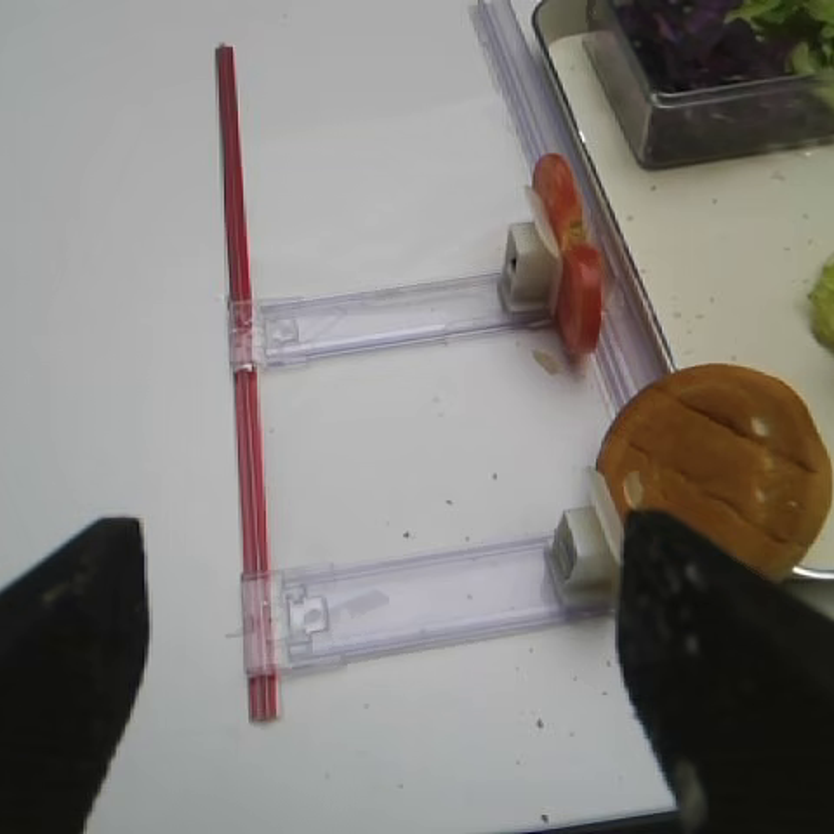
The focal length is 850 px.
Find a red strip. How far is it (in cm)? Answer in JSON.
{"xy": [249, 435], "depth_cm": 37.9}
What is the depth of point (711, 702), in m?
0.092
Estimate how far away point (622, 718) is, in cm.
30.6
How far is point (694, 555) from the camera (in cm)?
10.0
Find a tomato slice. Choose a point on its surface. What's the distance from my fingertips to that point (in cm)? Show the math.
Where the fingertips would meet: at (383, 573), depth ≈ 12.1 cm
Tomato slice: at (577, 311), depth ≈ 34.8 cm
Forward = object depth - fingertip depth = 34.8 - 12.1 = 22.7 cm
Right of the fingertips ≈ 8.1 cm
Down from the fingertips ≈ -5.5 cm
Total distance = √(forward² + right² + down²) = √(22.7² + 8.1² + (-5.5)²) = 24.7 cm
